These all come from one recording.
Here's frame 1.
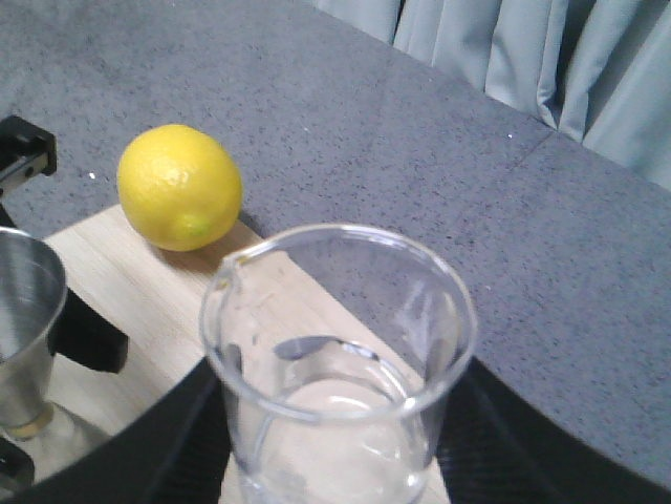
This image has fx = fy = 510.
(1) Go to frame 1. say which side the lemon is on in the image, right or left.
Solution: left
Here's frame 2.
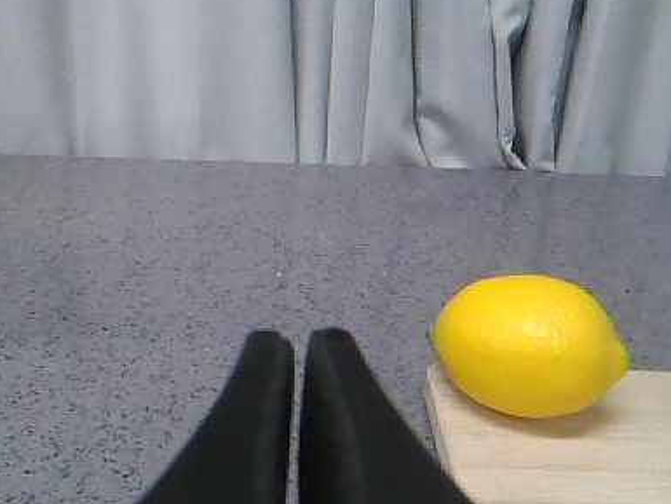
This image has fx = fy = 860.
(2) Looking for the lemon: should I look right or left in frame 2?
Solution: right
